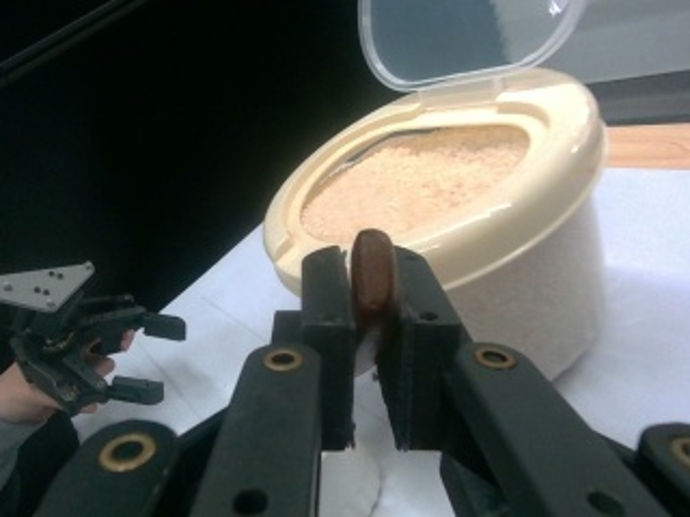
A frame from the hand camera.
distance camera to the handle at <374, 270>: 0.090 metres.
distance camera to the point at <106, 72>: 1.068 metres.
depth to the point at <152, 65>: 1.131 metres.
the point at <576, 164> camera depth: 0.213 metres.
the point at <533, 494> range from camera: 0.049 metres.
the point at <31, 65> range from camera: 0.971 metres.
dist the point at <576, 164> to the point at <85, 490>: 0.220 metres.
